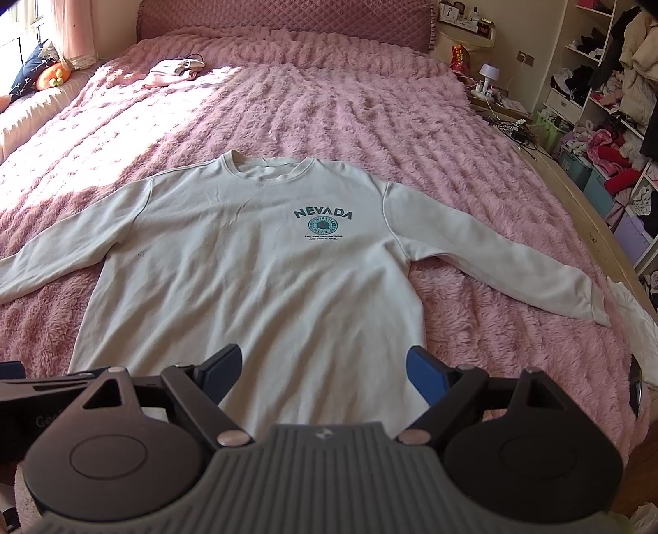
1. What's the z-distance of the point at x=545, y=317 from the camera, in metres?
The point at x=545, y=317 has a depth from the camera of 0.428 m.
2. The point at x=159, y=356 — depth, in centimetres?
The camera is separated from the point at x=159, y=356 by 34.2 cm.
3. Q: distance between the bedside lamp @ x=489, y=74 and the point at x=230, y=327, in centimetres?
Measured point to point, the bedside lamp @ x=489, y=74 and the point at x=230, y=327 are 165.9 cm apart.
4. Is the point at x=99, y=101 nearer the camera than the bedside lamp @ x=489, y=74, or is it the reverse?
Of the point at x=99, y=101 and the bedside lamp @ x=489, y=74, the one in front from the camera's view is the point at x=99, y=101.
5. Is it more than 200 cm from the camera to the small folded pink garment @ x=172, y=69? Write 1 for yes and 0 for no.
0
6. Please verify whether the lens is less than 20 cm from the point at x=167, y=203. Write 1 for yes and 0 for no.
0
